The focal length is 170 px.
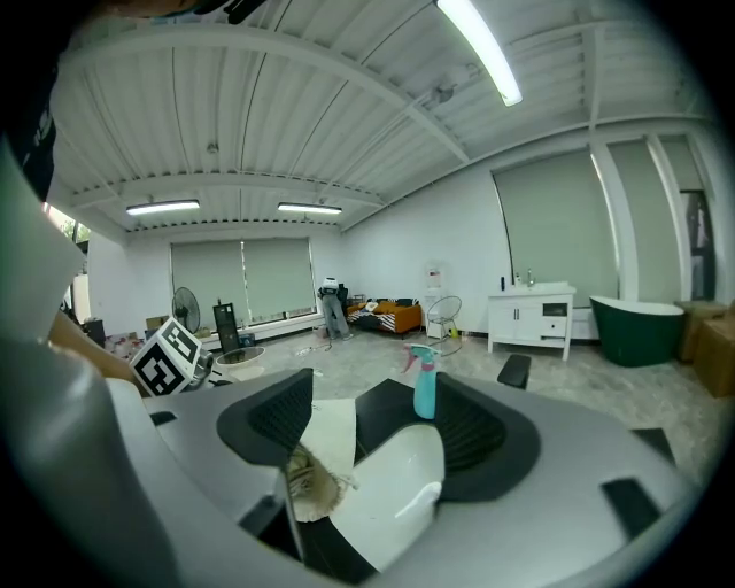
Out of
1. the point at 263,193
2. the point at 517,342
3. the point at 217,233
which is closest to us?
the point at 517,342

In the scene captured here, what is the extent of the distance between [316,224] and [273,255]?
4.800 feet

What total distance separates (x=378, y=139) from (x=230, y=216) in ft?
10.989

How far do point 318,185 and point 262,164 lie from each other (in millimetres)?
972

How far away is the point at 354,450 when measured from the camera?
0.866 ft

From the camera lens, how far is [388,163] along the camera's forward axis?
2.296 m

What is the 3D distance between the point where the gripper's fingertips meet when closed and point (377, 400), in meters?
0.463

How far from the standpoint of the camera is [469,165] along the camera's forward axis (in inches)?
85.93

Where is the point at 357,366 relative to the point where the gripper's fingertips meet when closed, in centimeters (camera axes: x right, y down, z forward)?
(-15.6, 97.0, 209.6)

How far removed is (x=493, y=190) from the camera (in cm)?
201.4

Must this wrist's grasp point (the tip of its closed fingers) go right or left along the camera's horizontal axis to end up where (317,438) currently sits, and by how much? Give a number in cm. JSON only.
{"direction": "left", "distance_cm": 10.0}

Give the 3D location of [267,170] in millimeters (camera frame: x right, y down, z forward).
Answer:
(-1454, -1693, 1956)

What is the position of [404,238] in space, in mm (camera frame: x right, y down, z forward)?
(699, -1045, 3375)

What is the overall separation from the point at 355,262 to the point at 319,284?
1170 mm

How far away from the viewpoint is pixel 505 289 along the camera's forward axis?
6.603 feet

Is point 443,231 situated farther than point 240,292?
No

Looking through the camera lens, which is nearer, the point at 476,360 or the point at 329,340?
the point at 476,360

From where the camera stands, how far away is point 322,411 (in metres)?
0.369

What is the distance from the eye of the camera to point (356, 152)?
1969mm

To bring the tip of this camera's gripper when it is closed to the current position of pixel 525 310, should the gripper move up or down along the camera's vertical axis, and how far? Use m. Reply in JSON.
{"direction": "down", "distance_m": 0.175}

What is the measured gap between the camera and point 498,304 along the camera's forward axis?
5.875 feet

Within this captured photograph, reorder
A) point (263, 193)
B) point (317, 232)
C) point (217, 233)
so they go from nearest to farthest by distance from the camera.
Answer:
point (263, 193)
point (217, 233)
point (317, 232)

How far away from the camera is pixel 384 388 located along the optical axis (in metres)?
0.527

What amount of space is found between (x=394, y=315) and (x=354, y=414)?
262.3 cm

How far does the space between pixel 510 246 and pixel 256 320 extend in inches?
210.81

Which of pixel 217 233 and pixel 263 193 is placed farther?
pixel 217 233

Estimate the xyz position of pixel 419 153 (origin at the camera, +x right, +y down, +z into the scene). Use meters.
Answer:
(0.715, -1.971, 2.070)
